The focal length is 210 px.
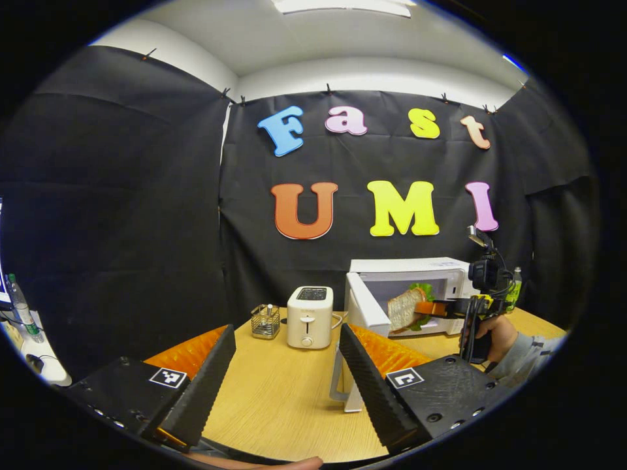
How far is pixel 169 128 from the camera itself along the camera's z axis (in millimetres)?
677

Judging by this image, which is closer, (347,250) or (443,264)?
(443,264)

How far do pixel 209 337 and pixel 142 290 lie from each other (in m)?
0.826

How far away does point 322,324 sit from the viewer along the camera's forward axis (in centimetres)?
49.8

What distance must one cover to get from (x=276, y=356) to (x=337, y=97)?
4.721 feet

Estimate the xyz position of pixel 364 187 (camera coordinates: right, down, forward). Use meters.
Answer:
(0.249, -0.264, 0.971)

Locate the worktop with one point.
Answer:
(277,405)

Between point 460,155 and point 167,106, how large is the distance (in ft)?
5.082

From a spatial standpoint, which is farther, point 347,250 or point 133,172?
point 347,250

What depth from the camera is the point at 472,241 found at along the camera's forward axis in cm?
84.9

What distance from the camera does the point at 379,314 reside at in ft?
0.774

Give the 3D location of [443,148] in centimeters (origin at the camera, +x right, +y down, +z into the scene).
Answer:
(74.4, -54.7, 91.2)

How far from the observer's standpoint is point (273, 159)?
102.8 cm

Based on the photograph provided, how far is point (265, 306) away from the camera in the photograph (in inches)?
23.30

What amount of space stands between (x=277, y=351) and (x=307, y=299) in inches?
7.52

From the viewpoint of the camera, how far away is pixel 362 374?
8.9cm

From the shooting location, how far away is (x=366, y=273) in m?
0.558

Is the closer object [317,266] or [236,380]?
[236,380]
